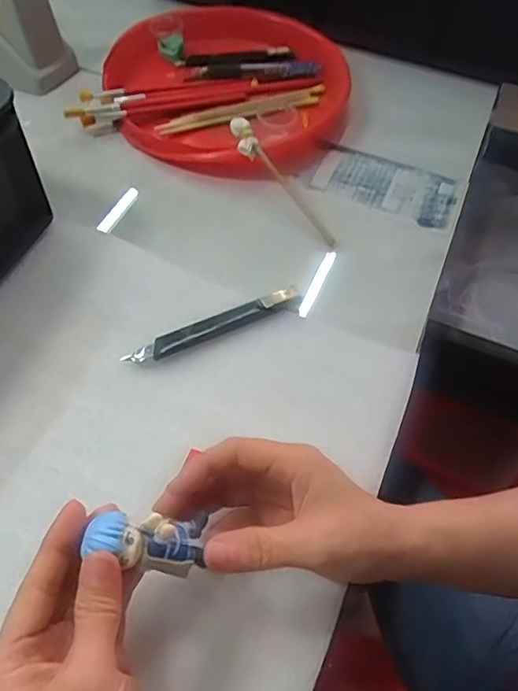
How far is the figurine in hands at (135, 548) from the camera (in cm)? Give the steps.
Edge pixels: (82, 537), (203, 548)
Actual span across the line of sight ≈ 5.9 cm
Span in the image = sqrt((203 - 82)^2 + (548 - 537)^2) = 121 px
Focal length ≈ 540 px
Distance from the camera = focal length * actual span / span in the image = 540 * 5.9 / 121 = 26.3 cm
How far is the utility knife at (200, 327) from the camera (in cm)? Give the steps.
Edge pixels: (121, 361), (297, 292)
Actual span across the line of sight ≈ 14.2 cm
Span in the image = sqrt((297 - 121)^2 + (361 - 292)^2) = 189 px
Distance from the camera = focal length * actual span / span in the image = 540 * 14.2 / 189 = 40.6 cm
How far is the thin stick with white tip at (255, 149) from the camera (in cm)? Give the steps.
Edge pixels: (234, 118), (332, 250)
Actual span across the line of sight ≈ 14.5 cm
Span in the image = sqrt((332 - 234)^2 + (250 - 118)^2) = 164 px
Distance from the camera = focal length * actual span / span in the image = 540 * 14.5 / 164 = 47.7 cm
